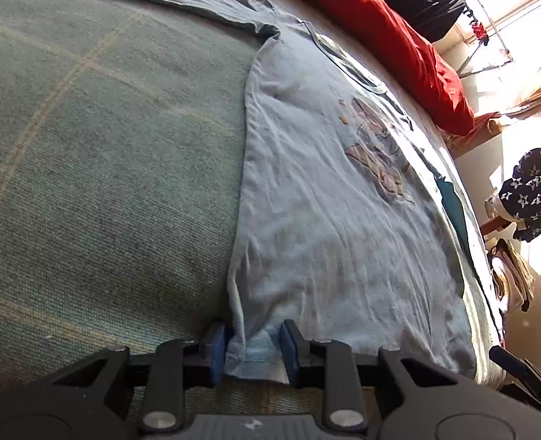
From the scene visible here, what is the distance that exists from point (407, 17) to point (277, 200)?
2.025 meters

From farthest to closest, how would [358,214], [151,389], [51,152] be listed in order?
[358,214] > [51,152] > [151,389]

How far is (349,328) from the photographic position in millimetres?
200

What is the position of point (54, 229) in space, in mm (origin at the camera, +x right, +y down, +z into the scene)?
(-87, 2, 107)

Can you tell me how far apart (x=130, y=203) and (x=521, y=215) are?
133.7 cm

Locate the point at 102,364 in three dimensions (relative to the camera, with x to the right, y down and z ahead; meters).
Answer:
(-0.050, 0.042, 0.077)

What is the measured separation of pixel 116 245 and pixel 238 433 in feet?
0.322

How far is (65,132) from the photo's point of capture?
0.418 feet

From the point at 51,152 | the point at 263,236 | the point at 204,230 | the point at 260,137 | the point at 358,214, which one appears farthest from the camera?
the point at 358,214

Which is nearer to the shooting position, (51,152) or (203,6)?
(51,152)

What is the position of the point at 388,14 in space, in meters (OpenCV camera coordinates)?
(0.327, -0.570, 0.697)

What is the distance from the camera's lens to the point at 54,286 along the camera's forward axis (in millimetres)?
99

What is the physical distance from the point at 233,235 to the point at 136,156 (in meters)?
0.066

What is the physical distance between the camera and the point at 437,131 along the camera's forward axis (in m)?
0.928

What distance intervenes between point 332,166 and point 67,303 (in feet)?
0.767

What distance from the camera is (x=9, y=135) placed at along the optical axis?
0.106 m

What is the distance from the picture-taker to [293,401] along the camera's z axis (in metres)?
0.151

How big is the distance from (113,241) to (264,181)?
0.105 meters

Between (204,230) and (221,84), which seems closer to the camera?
(204,230)

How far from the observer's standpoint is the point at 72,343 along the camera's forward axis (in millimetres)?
95

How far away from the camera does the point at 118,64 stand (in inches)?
6.72

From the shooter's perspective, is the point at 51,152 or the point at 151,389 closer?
the point at 151,389

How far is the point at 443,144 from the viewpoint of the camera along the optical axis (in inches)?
35.63
